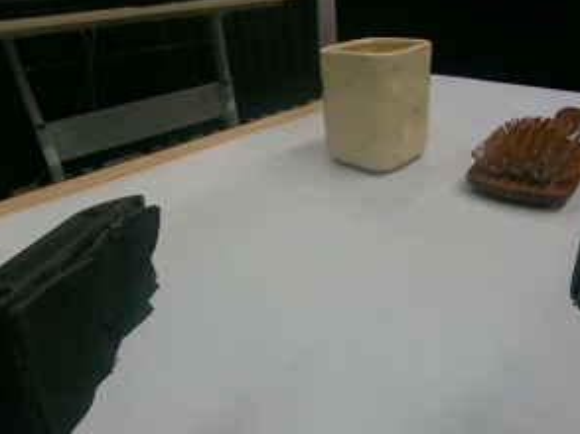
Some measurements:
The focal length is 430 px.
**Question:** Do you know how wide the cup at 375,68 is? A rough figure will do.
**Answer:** approx. 10 centimetres

